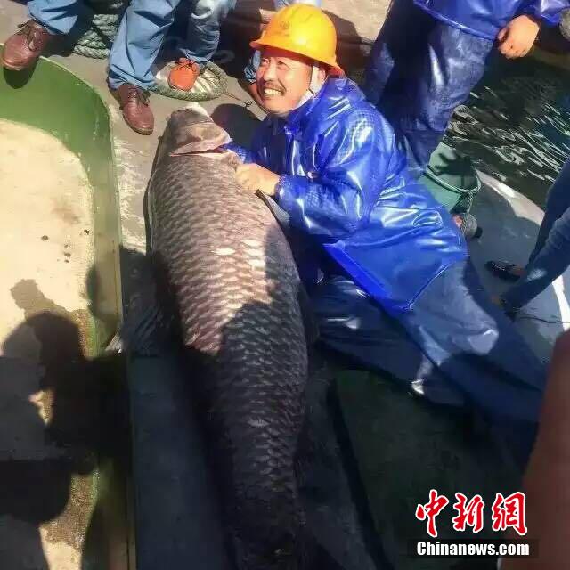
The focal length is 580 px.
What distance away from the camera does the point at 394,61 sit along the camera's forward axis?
13.9 feet

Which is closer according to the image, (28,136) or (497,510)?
(497,510)

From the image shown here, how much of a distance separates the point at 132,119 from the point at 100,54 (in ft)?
3.39

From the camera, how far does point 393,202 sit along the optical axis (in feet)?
10.9

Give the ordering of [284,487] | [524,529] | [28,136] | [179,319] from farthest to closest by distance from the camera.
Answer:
[28,136] → [179,319] → [284,487] → [524,529]

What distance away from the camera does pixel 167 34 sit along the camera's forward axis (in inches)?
199

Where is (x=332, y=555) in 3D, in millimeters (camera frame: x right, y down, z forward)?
(194, 1100, 2342)

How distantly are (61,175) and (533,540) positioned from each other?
3665mm

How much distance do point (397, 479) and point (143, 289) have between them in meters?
1.52

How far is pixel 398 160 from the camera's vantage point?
3367 millimetres

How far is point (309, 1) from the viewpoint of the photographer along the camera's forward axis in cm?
454

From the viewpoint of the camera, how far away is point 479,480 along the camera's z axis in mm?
2727

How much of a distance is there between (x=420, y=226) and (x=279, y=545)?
1.95 m

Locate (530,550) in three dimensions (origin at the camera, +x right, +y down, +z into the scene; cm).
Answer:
(51, 55, 119)

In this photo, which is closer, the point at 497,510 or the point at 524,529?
the point at 524,529

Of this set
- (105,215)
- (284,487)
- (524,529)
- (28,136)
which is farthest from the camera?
(28,136)

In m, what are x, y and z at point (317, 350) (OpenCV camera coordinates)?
(0.18, 0.36, 3.12)

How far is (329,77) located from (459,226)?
1.49m

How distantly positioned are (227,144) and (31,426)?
2.01 meters

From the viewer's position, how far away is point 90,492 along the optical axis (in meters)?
2.56

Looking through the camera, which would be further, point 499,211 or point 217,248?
point 499,211

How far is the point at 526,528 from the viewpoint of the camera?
46.9 inches

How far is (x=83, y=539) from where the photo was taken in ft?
7.93
